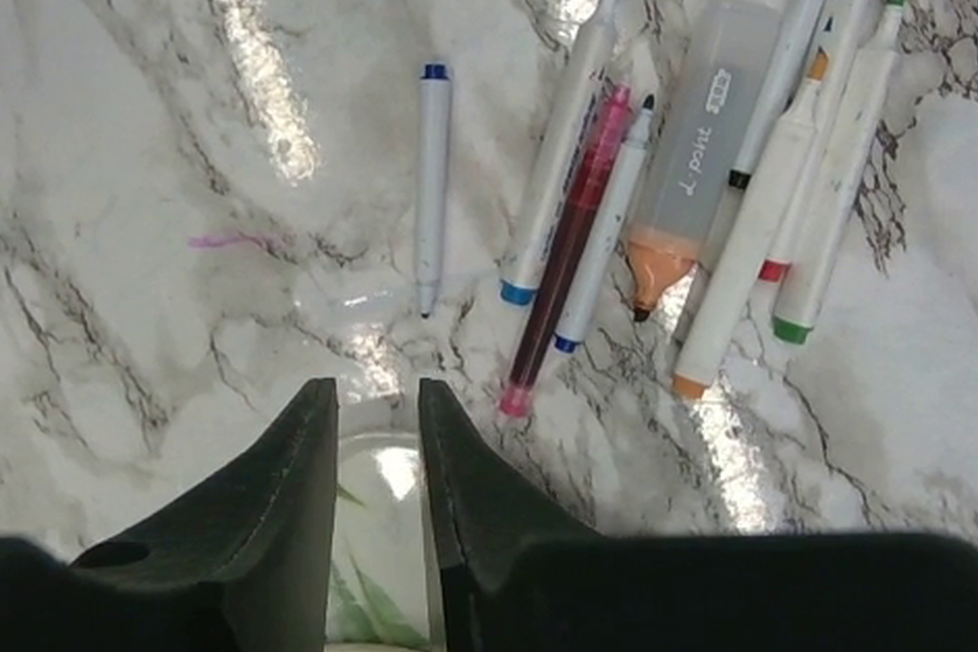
How deep is the thin white pen @ x=601, y=246 relative to the fingertips, in the gripper's pointing direction in cm? Roughly is fine. Use a full sentence. The gripper's remaining advance to be level with the thin white pen @ x=601, y=246 is 10 cm.
How far must I translate sideways so my jaws align with the thin white pen @ x=601, y=246 in cm? Roughly is fine. Use a full sentence. Laterally, the thin white pen @ x=601, y=246 lies away from the gripper tips by 7 cm right.
